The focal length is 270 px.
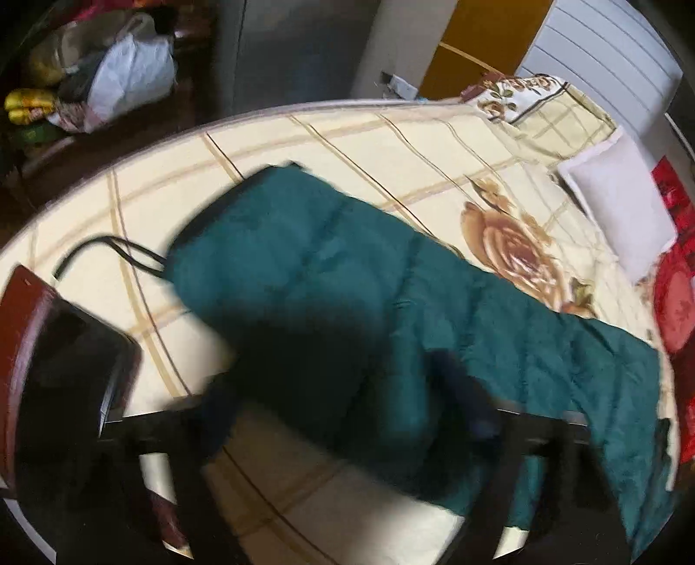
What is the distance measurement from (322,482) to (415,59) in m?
1.389

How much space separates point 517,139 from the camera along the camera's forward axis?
1.602ft

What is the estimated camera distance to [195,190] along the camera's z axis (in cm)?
16.5

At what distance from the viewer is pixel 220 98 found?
0.682 metres

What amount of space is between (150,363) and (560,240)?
17.25 inches

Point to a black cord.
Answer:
(108, 239)

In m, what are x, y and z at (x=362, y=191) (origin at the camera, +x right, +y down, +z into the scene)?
(0.014, -0.075, 0.204)

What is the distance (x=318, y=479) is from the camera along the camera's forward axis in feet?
0.322

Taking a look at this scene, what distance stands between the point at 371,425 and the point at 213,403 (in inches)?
2.40

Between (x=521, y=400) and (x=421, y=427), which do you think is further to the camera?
(x=521, y=400)

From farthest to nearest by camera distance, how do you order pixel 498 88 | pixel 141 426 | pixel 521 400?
pixel 498 88, pixel 521 400, pixel 141 426

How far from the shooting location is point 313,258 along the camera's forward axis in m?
0.133

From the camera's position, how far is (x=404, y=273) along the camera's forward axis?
14.2 centimetres

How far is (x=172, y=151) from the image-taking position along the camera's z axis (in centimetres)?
18.2

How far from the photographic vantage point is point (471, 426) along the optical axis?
0.064 meters

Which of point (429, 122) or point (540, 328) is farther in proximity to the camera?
point (429, 122)

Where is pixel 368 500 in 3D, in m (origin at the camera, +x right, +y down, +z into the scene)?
(0.011, 0.102, 0.097)

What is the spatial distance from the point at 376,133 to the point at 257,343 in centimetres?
25.7
